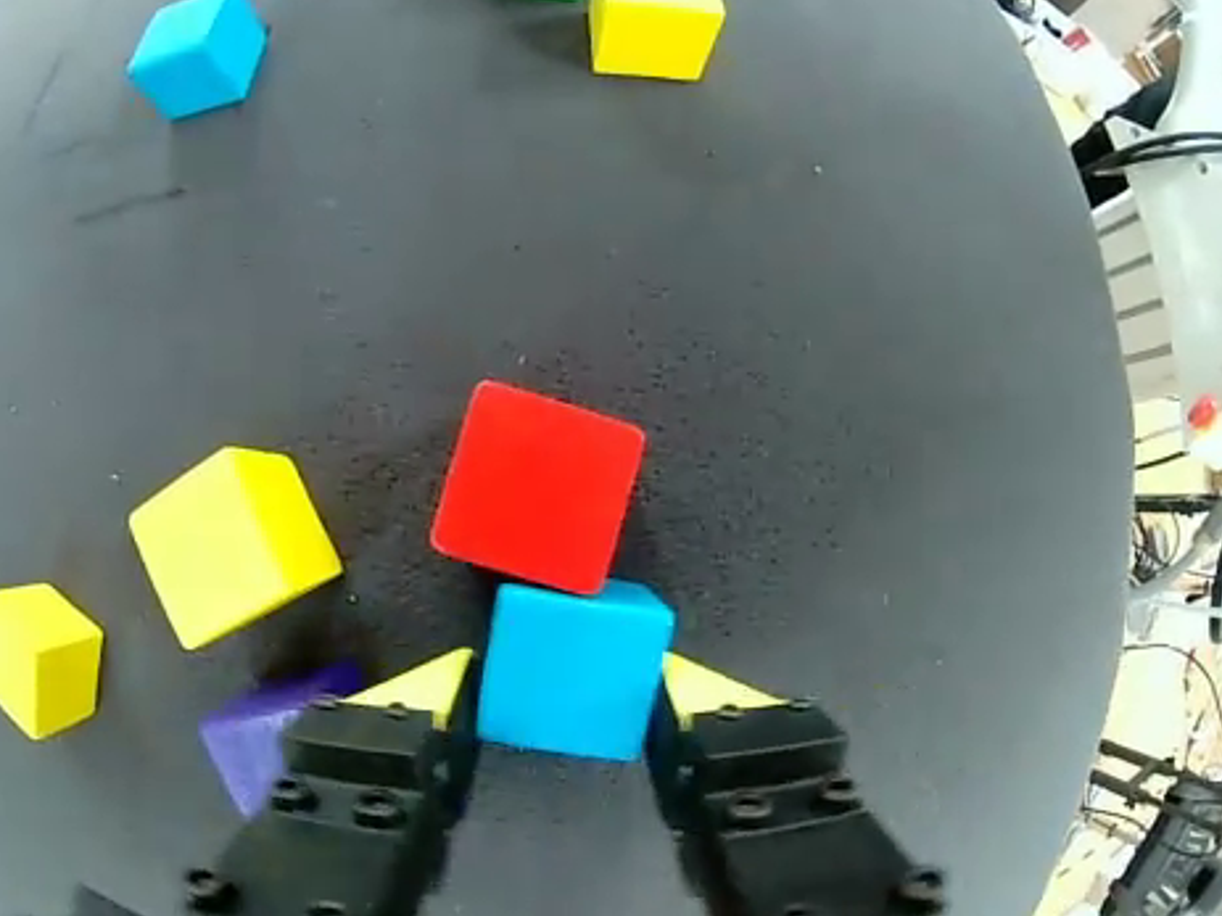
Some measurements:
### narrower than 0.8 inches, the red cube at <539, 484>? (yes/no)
no

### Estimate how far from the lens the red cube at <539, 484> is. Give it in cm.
9.1 centimetres

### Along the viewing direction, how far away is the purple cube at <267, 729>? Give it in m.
0.085 metres

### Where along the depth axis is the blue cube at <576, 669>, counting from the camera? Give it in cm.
9.0 centimetres

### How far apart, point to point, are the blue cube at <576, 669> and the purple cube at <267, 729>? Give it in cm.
6.0 centimetres

